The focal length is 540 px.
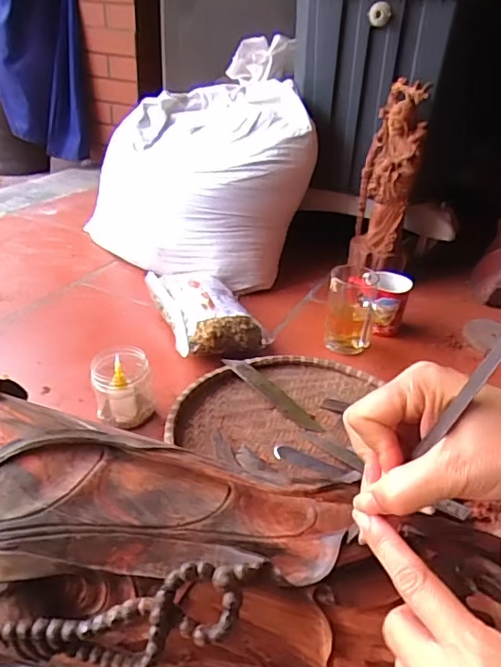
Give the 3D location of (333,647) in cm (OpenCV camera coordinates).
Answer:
(4.6, 17.6, 30.0)

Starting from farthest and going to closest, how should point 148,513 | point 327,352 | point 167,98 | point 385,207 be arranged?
1. point 167,98
2. point 385,207
3. point 327,352
4. point 148,513

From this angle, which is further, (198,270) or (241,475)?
(198,270)

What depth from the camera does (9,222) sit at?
4.323ft

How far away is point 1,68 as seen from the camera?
65.45 inches

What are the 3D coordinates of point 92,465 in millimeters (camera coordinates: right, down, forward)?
(-96, 80, 326)

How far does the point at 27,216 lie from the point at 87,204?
171 millimetres

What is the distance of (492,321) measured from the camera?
955 millimetres

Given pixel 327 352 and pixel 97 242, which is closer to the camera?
pixel 327 352

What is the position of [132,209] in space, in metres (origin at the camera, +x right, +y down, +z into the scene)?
(-0.249, -0.263, 1.133)

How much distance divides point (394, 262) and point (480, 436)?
80.2 centimetres

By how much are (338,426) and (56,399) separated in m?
0.392

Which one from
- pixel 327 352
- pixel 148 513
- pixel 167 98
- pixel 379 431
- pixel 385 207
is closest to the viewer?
pixel 379 431

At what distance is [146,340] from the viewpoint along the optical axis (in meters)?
0.868

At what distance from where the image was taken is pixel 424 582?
251 mm

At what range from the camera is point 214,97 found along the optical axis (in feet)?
4.099

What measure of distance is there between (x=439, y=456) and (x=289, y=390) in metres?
0.526

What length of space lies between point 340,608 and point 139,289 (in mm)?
804

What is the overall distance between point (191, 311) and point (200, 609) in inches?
22.37

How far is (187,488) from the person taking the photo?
12.84 inches

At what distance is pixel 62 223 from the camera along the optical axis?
4.282 feet

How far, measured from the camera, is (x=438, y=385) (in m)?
0.274

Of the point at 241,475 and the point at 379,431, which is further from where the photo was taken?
the point at 241,475
